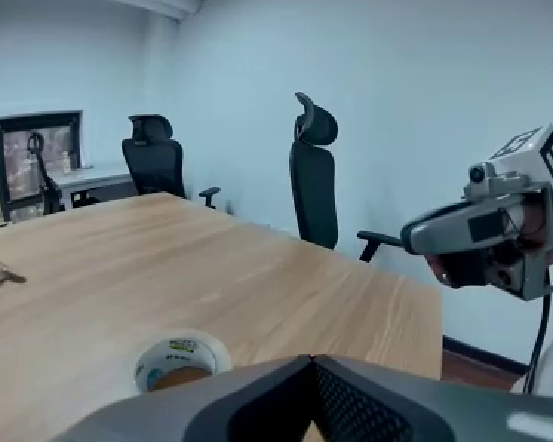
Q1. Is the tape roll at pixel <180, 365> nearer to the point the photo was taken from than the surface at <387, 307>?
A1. yes

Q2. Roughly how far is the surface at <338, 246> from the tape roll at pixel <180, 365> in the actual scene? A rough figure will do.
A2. 127 centimeters

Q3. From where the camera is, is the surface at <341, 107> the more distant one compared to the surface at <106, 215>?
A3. yes

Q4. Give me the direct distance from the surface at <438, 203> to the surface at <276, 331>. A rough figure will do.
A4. 111 centimeters

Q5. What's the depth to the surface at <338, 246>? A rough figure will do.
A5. 138 centimeters

